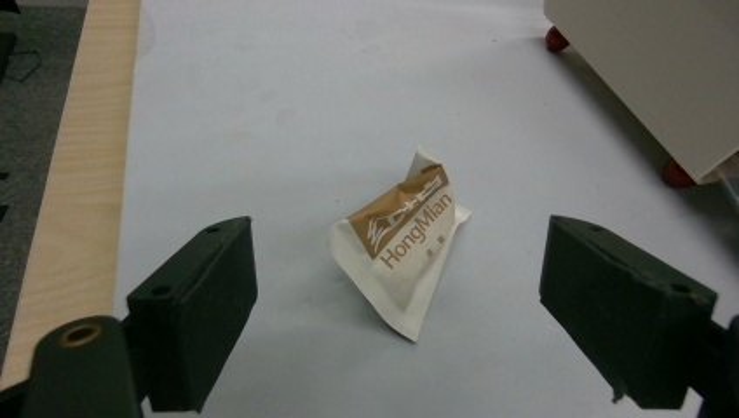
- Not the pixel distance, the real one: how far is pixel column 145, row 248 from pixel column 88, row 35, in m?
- 0.18 m
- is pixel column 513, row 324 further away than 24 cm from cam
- Nope
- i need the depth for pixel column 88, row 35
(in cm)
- 23 cm
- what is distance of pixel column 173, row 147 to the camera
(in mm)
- 165 mm
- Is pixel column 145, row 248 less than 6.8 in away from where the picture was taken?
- Yep
